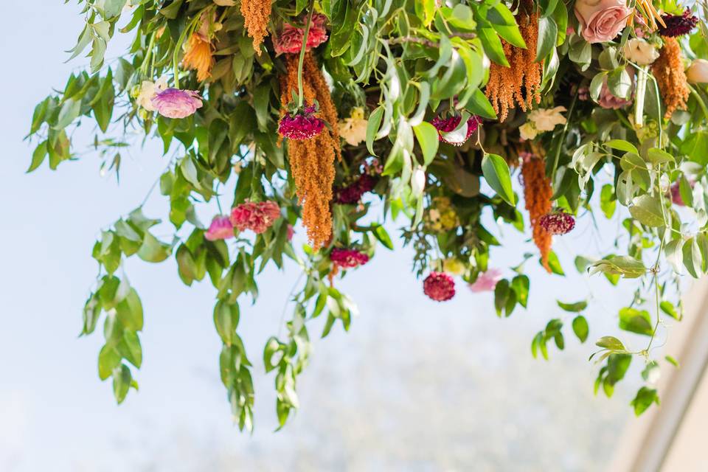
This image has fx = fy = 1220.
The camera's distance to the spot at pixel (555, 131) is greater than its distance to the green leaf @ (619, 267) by 0.26 meters.
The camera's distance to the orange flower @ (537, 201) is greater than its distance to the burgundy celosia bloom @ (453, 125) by 0.38 meters.
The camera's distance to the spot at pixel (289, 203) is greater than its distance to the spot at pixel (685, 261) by 0.44 meters.
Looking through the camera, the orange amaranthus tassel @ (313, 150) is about 1.58 meters away.
